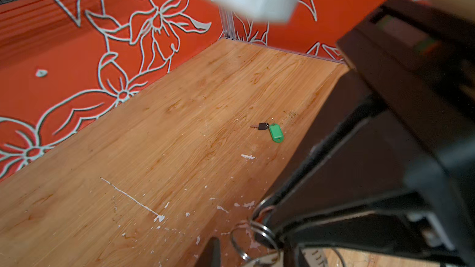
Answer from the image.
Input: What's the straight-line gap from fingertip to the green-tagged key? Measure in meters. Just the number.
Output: 0.332
